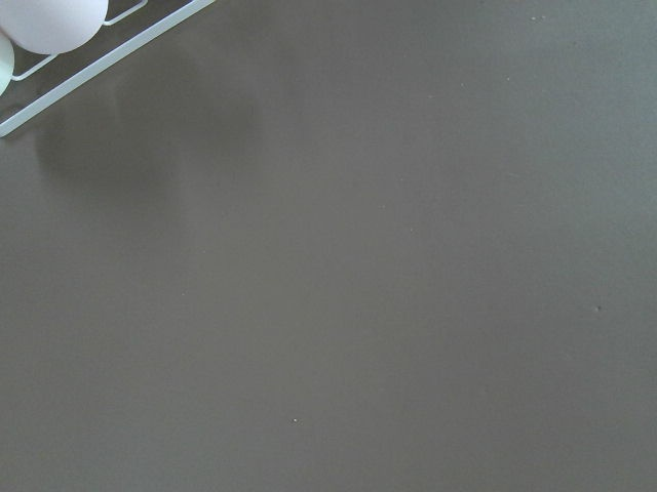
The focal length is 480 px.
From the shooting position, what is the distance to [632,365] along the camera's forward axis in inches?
16.31

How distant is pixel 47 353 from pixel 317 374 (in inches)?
8.63

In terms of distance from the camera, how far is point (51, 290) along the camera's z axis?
0.390 metres

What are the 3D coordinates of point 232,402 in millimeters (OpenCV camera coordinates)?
(-79, 126, 391)

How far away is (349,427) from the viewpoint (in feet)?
1.295

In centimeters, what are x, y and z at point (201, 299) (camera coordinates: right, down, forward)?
(-10.6, 4.2, 39.6)

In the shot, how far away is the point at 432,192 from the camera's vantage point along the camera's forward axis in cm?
41.7

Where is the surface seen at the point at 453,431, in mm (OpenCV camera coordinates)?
(104, 153, 400)

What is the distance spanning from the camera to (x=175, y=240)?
39.9 centimetres

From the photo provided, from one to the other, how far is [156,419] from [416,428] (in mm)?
213

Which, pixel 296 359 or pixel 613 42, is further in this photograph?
pixel 613 42

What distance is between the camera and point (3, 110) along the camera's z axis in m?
0.397

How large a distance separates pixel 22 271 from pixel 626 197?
52.3 cm

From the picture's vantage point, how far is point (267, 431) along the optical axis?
0.390 meters

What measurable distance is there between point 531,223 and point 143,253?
334 mm

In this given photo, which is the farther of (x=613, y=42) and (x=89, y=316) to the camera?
(x=613, y=42)

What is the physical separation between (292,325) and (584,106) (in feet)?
1.077

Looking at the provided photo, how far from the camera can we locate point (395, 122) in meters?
0.420

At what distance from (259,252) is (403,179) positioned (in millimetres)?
140

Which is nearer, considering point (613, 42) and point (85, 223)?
point (85, 223)

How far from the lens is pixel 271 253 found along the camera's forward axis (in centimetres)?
40.3
